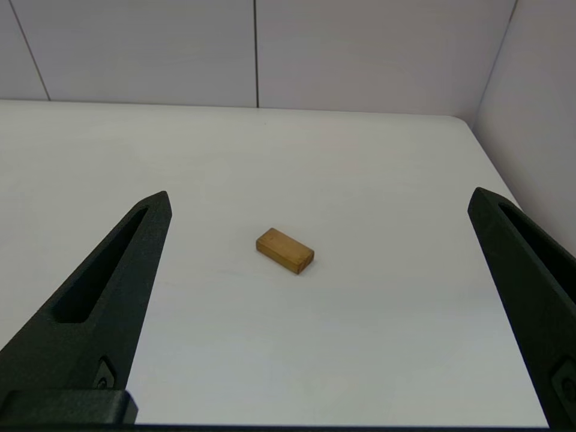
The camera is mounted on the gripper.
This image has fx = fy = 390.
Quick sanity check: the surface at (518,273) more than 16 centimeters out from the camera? nope
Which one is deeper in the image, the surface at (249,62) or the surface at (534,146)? the surface at (249,62)
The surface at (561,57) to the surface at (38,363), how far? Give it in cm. about 60.6 centimeters
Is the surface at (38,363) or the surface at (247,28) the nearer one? the surface at (38,363)
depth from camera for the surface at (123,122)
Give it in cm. about 68.0 centimeters
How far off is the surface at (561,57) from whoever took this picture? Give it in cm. about 48.1 centimeters
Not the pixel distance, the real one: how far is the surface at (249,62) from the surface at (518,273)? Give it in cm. about 63.2 centimeters
